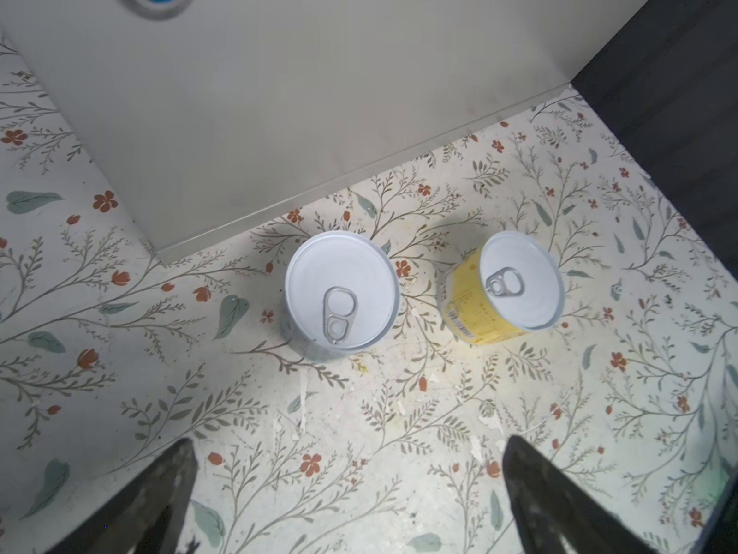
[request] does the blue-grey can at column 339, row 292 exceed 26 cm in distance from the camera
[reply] No.
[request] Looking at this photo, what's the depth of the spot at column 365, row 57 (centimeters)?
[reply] Somewhere near 17.3 cm.
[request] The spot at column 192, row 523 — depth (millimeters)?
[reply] 180 mm.
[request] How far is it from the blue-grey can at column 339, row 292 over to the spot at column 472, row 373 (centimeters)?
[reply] Close to 14.8 cm.
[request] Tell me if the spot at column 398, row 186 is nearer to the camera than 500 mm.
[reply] Yes.
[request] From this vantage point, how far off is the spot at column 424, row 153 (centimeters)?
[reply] Approximately 34.1 cm.
